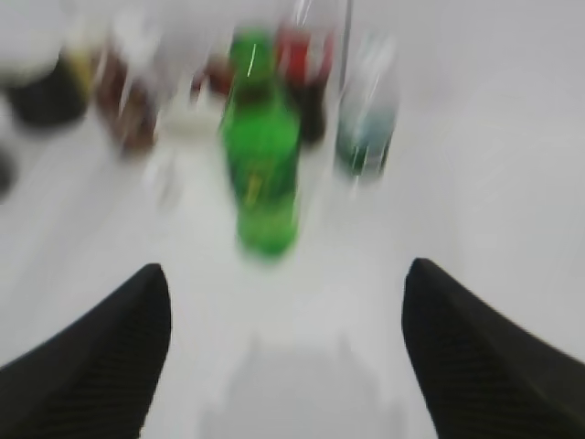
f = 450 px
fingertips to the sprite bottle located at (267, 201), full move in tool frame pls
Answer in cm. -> It's 1.5 cm left, 8.4 cm down and 25.0 cm forward.
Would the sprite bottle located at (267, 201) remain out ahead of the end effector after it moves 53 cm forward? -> no
